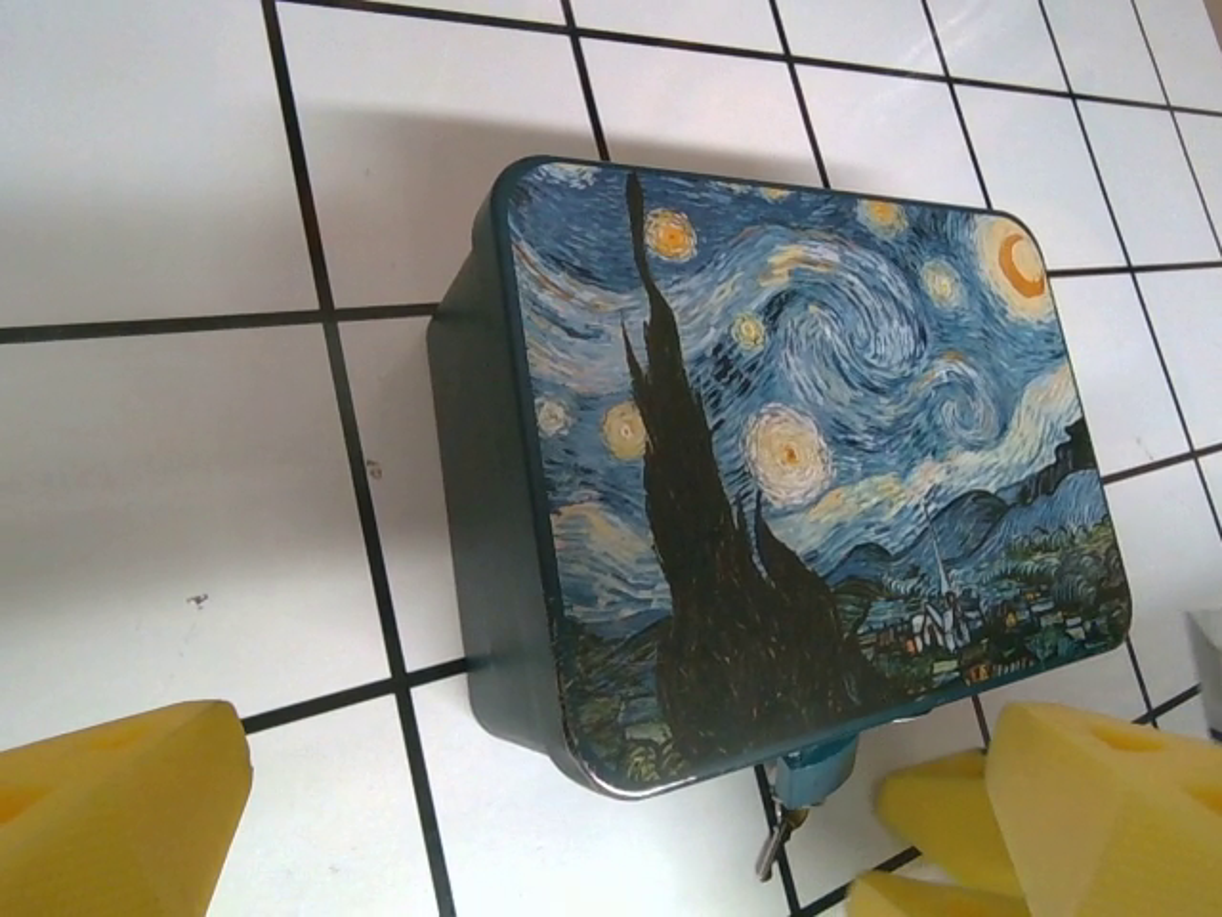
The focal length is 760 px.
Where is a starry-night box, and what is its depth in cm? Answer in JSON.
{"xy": [774, 488], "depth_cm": 16.4}
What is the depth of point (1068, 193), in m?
0.38
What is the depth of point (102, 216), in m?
0.19
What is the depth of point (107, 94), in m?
0.19
